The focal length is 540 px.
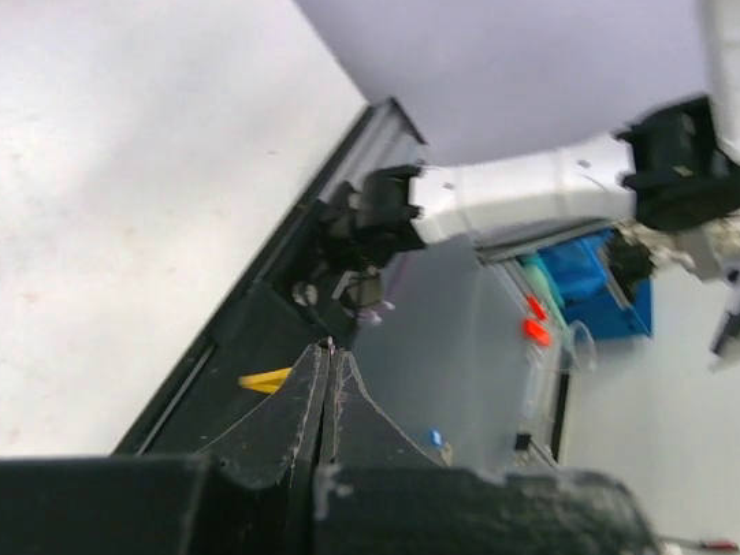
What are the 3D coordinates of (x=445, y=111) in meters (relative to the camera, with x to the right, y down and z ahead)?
(0.109, -0.242, 0.798)

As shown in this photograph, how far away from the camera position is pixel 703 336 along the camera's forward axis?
8.287 feet

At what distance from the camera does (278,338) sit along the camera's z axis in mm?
559

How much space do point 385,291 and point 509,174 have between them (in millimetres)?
266

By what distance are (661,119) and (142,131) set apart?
45.4 cm

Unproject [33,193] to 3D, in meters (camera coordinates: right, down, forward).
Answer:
(-0.266, -0.067, 0.414)

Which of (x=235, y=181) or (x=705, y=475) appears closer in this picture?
(x=235, y=181)

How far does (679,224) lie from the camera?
18.08 inches

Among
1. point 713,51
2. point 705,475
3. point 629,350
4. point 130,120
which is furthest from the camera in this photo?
point 629,350

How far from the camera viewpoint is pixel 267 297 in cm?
56.1

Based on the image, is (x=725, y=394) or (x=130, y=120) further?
(x=725, y=394)

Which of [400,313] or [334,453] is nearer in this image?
[334,453]

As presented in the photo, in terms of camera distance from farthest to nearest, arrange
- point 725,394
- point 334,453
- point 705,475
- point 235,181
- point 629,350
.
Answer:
point 629,350
point 725,394
point 705,475
point 235,181
point 334,453

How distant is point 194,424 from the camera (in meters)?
0.468

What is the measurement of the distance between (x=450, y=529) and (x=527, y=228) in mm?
872

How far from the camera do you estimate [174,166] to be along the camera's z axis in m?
0.518

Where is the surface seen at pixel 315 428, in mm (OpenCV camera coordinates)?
(-9, 25, 88)

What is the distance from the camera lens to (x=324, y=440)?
0.083 meters

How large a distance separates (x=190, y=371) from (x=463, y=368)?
0.448m

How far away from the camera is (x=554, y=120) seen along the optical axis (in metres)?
0.752

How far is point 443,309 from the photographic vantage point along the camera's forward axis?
31.74 inches

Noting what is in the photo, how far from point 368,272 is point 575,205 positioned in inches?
10.98

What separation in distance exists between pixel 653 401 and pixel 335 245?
7.683 ft
